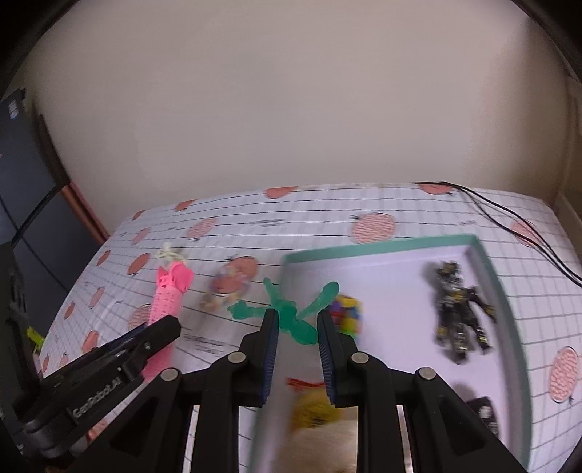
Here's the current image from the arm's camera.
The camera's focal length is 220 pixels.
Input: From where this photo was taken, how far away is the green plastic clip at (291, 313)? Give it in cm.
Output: 13.4
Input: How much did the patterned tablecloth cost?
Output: Can't tell from the photo.
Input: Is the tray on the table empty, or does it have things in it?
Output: The tray has several things in it.
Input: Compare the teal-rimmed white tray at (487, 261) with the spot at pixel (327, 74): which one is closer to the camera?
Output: teal-rimmed white tray at (487, 261)
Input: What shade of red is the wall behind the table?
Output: The wall isn't red; it is a plain whitish colour.
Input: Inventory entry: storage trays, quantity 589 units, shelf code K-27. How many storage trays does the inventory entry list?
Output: The entry lists 589 units.
